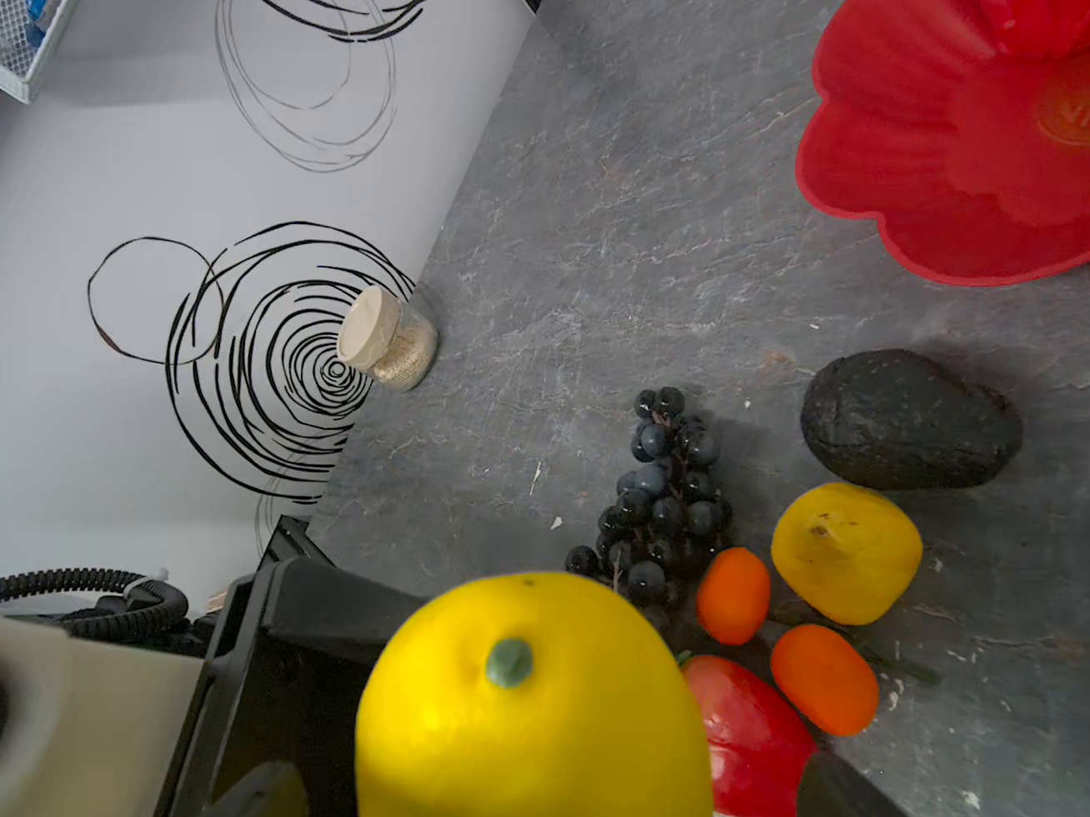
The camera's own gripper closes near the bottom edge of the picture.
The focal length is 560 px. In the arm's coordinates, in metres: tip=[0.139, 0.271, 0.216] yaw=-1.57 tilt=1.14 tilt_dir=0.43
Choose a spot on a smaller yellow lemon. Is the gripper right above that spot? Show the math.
Smaller yellow lemon: at (847, 553)
Spot straight below the gripper: (542, 786)
Offset right in the picture ~ 0.022 m
Offset up in the picture ~ 0.076 m
Picture right, in the arm's axes = (cos(yaw), sin(yaw)) = (cos(-1.57), sin(-1.57)) = (0.001, -1.000)
Picture up, in the arm's axes = (-sin(yaw), cos(yaw)) = (1.000, 0.001)
Move = offset right * picture right + offset up * picture up = 0.022 * (0.001, -1.000) + 0.076 * (1.000, 0.001) = (0.076, -0.022) m
Goal = tip + move = (0.139, 0.271) + (0.076, -0.022) = (0.215, 0.249) m
Length of the move = sqrt(0.076**2 + (-0.022)**2) = 0.079 m
Lined up (within 0.02 m)? 0.079 >= 0.02, so no
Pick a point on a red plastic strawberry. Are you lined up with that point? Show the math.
Red plastic strawberry: at (748, 739)
Spot straight below the gripper: (542, 786)
Offset right in the picture ~ -0.033 m (measured parallel to the ground, though from here the point appears right of the landing spot)
Offset up in the picture ~ 0.017 m
Picture right, in the arm's axes = (cos(yaw), sin(yaw)) = (cos(-1.57), sin(-1.57)) = (0.001, -1.000)
Picture up, in the arm's axes = (-sin(yaw), cos(yaw)) = (1.000, 0.001)
Move = offset right * picture right + offset up * picture up = -0.033 * (0.001, -1.000) + 0.017 * (1.000, 0.001) = (0.017, 0.033) m
Goal = tip + move = (0.139, 0.271) + (0.017, 0.033) = (0.156, 0.304) m
Length of the move = sqrt(0.017**2 + 0.033**2) = 0.037 m
Lined up (within 0.02 m)? 0.037 >= 0.02, so no
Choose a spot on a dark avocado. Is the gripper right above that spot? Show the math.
Dark avocado: at (909, 420)
Spot straight below the gripper: (542, 786)
Offset right in the picture ~ 0.057 m
Offset up in the picture ~ 0.119 m
Picture right, in the arm's axes = (cos(yaw), sin(yaw)) = (cos(-1.57), sin(-1.57)) = (0.001, -1.000)
Picture up, in the arm's axes = (-sin(yaw), cos(yaw)) = (1.000, 0.001)
Move = offset right * picture right + offset up * picture up = 0.057 * (0.001, -1.000) + 0.119 * (1.000, 0.001) = (0.119, -0.057) m
Goal = tip + move = (0.139, 0.271) + (0.119, -0.057) = (0.258, 0.214) m
Length of the move = sqrt(0.119**2 + (-0.057)**2) = 0.132 m
Lined up (within 0.02 m)? 0.132 >= 0.02, so no
